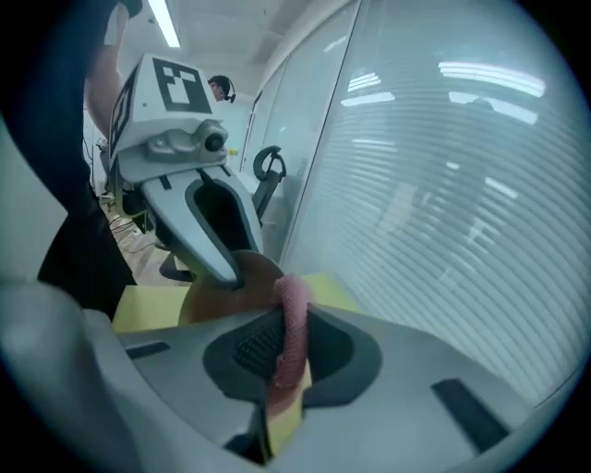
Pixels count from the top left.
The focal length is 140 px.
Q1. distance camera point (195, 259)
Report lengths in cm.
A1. Looks like 8.9cm.

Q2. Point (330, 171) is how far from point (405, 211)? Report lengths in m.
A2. Around 0.337m, point to point.

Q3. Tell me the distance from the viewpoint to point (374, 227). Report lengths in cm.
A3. Depth: 37.7cm.

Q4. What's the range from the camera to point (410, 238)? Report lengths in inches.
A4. I'd say 11.4in.

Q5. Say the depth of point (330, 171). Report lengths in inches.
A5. 21.0in from the camera.

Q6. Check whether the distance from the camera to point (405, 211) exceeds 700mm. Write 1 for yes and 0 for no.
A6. 0

